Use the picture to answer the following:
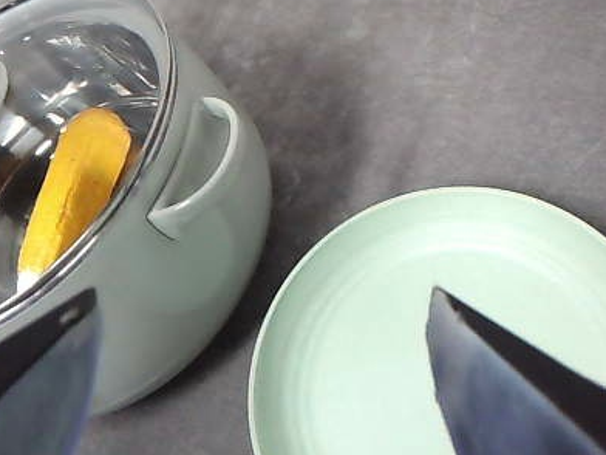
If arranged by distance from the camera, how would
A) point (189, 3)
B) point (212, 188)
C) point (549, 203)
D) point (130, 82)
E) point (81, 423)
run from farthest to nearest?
point (189, 3) → point (130, 82) → point (549, 203) → point (212, 188) → point (81, 423)

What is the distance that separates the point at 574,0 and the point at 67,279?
34.6 centimetres

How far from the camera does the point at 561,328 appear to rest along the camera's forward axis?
13.61 inches

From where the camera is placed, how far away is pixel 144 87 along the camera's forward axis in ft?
1.483

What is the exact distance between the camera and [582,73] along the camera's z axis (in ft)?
1.351

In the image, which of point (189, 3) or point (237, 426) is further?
point (189, 3)

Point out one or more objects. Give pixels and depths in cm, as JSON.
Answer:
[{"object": "plate", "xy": [377, 336], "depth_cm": 38.3}, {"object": "corn", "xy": [78, 188], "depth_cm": 42.3}]

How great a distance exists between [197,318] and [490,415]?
0.949ft

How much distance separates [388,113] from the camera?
0.456m

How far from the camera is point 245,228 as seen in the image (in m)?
0.392

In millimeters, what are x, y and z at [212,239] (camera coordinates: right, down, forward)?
(-48, 6, 369)

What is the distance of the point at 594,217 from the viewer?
1.213 feet

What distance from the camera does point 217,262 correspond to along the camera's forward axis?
1.242 ft

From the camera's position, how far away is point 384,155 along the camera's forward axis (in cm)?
44.2

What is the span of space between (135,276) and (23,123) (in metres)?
0.185

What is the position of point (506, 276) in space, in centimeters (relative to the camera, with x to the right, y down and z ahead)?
(10.4, 2.5, 36.8)

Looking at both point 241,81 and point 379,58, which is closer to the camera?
point 379,58

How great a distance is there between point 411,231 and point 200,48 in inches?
10.87
